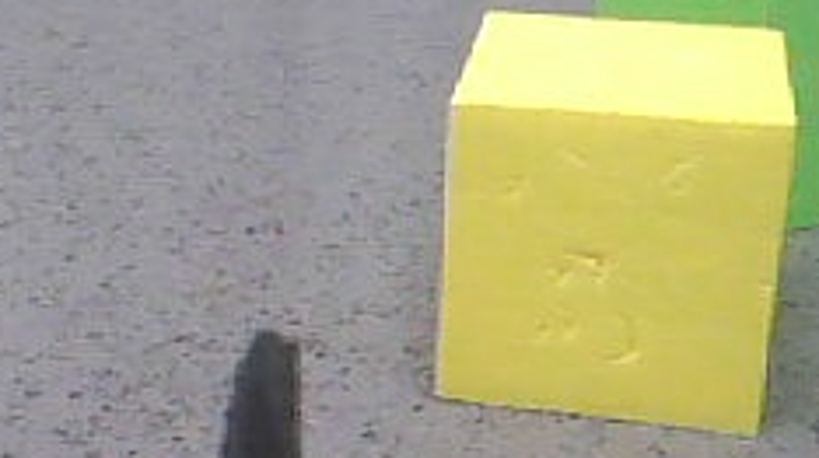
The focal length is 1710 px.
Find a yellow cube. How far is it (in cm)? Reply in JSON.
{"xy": [621, 159], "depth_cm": 30.6}
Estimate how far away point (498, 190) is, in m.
0.31
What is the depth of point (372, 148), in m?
0.47
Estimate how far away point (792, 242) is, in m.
0.40
